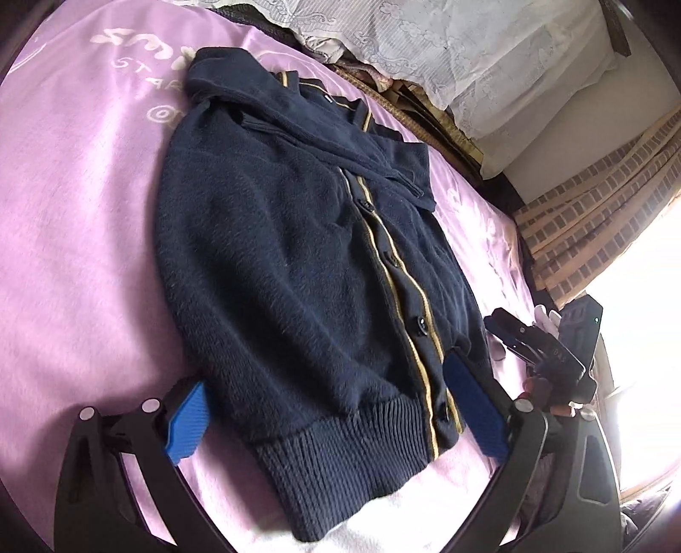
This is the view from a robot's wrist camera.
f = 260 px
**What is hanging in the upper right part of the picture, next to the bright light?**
A patterned curtain

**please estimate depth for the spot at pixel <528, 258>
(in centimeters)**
The spot at pixel <528, 258> sits 72.0 cm from the camera.

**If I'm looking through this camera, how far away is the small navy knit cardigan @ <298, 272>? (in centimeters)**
From the look of it, the small navy knit cardigan @ <298, 272> is 13.8 cm from the camera.

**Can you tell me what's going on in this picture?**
A dark navy buttoned garment with yellow stripes lies folded on a pink sheet in front of a gripper's jaws, with another gripper-like device at the right and curtains behind.

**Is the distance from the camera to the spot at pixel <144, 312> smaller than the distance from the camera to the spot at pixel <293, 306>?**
Yes.

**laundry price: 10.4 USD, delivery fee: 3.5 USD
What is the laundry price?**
10.4 USD

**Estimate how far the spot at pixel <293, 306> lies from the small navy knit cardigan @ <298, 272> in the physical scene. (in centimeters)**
Between the small navy knit cardigan @ <298, 272> and the spot at pixel <293, 306>, the distance is 2.6 cm.

